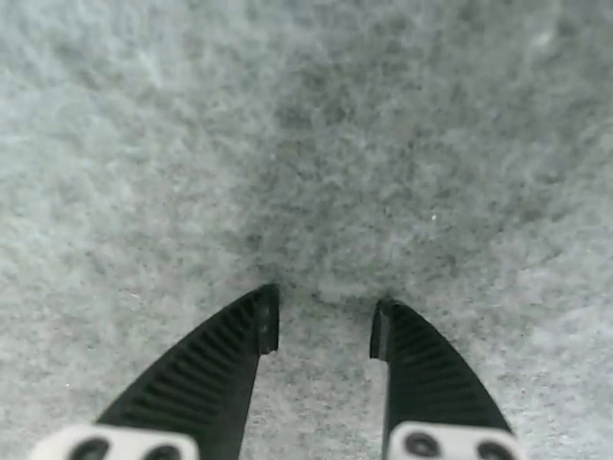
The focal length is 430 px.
| distance camera to the spot at pixel (281, 323) (inches) | 5.5 |
| lens-to-spot at pixel (315, 65) distance (inches) | 3.6 |
| closer to camera (the spot at pixel (294, 420) vs the spot at pixel (247, 238)) | spot at pixel (247, 238) |
